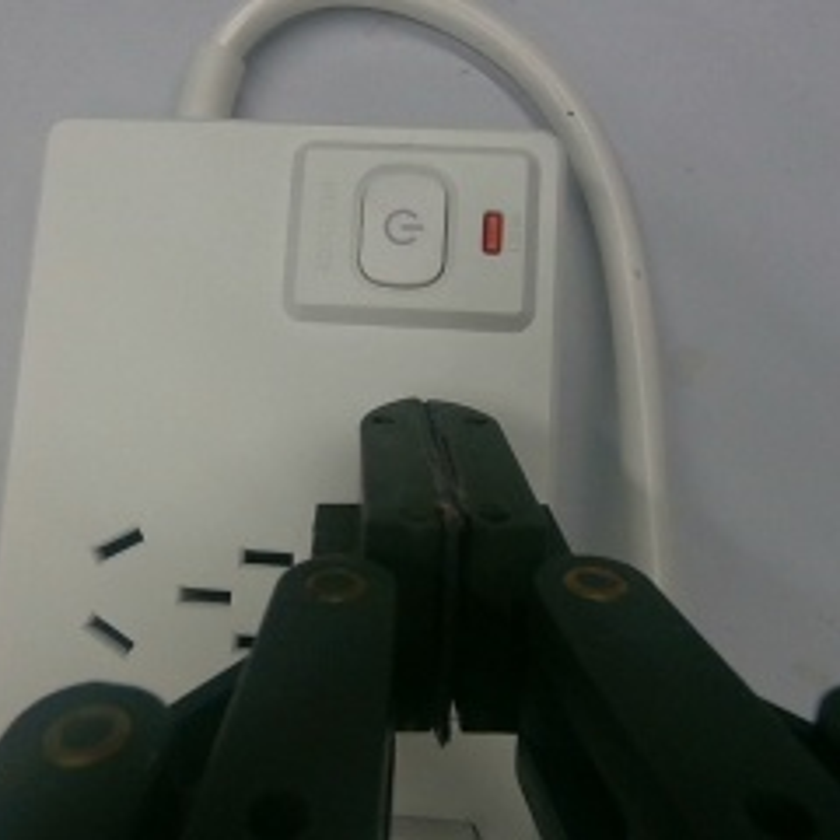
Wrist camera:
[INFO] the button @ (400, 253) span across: 0.5 in
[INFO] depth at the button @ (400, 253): 4.6 in
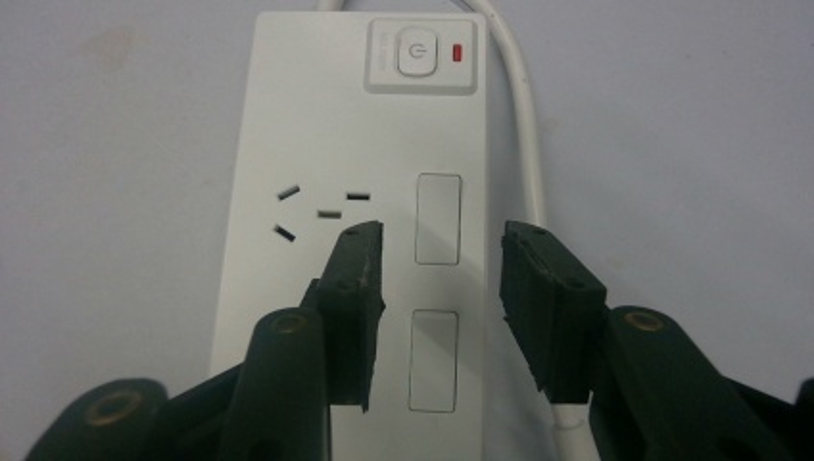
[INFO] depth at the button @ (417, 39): 5.7 in
